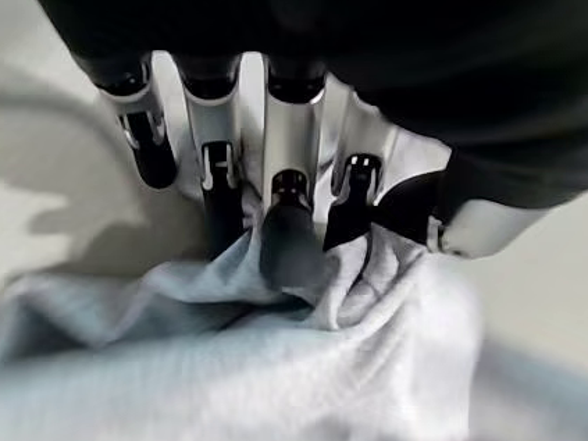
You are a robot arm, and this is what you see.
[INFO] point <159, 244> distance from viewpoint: 20 cm.
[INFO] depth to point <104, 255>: 19 cm.
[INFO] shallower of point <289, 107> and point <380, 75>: Point <380, 75>.
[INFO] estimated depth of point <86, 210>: 20 cm.
